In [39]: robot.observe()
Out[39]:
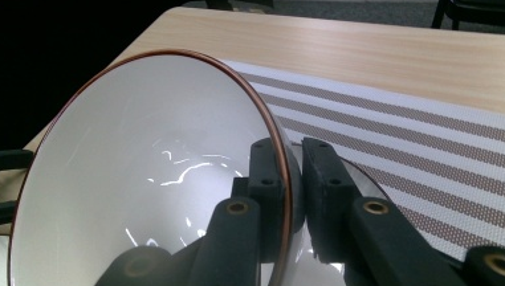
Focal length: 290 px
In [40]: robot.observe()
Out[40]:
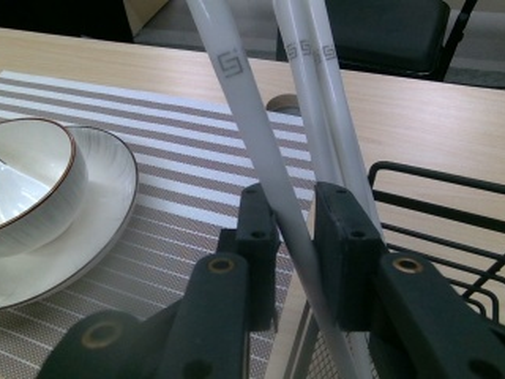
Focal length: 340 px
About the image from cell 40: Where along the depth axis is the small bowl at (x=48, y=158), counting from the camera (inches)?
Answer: 11.6 inches
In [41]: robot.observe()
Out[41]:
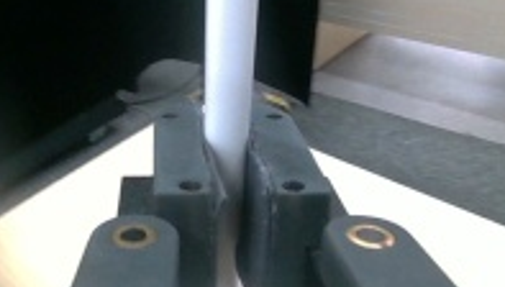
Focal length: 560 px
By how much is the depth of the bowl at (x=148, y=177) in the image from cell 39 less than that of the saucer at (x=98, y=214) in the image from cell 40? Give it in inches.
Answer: 5.1 inches
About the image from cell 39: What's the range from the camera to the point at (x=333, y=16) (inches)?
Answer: 55.5 inches
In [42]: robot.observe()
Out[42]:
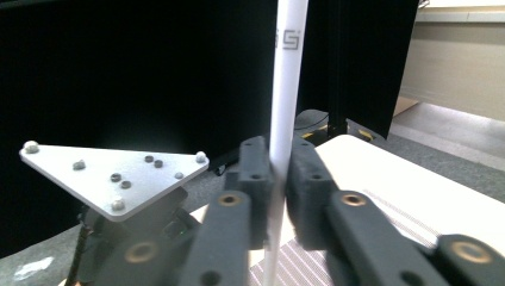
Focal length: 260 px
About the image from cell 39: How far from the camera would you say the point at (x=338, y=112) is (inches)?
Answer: 10.6 inches
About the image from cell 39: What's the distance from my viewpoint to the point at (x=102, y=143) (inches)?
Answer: 6.7 inches
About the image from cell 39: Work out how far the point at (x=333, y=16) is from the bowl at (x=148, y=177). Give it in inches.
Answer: 57.7 inches
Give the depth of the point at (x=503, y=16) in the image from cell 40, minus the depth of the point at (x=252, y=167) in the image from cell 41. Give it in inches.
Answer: 51.9 inches
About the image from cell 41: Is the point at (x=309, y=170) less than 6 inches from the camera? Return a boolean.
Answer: True
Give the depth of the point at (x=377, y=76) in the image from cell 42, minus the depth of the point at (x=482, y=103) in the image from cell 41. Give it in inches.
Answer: -21.7 inches
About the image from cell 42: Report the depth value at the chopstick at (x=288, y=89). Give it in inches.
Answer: 3.2 inches
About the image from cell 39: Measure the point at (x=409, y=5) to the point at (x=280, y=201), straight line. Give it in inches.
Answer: 60.8 inches
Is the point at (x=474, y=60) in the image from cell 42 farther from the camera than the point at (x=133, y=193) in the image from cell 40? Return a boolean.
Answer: True
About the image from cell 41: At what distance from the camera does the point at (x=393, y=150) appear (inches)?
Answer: 65.6 inches
